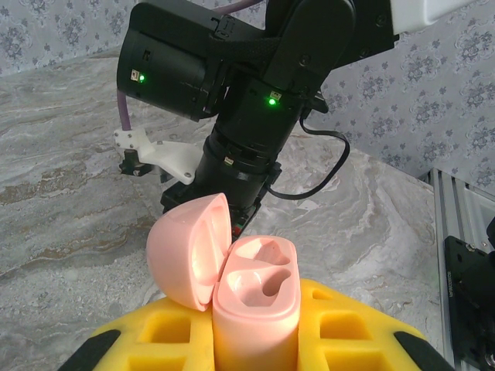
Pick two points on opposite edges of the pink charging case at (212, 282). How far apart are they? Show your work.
Actual size ≈ 3.3 cm
Opposite edges: (156, 282), (298, 282)
Size in the image = 298 − 156 = 142 px
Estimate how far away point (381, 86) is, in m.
0.604
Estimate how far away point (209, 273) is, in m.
0.072
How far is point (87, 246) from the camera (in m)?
0.310
